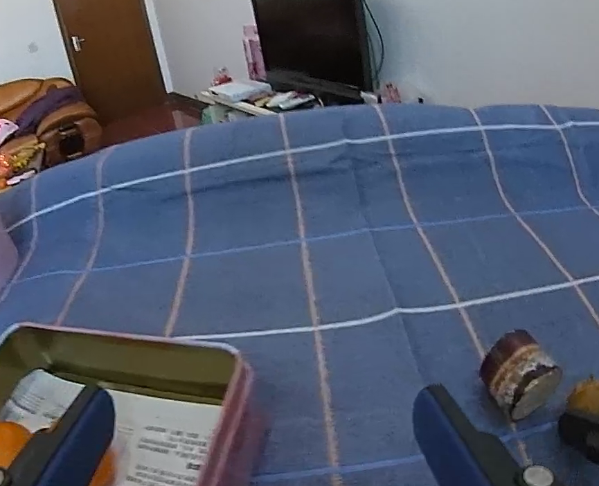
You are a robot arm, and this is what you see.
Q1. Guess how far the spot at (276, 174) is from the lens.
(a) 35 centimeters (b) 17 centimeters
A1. a

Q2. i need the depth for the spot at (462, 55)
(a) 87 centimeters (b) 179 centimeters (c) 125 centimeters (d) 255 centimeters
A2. c

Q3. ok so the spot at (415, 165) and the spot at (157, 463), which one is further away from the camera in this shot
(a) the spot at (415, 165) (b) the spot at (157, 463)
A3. a

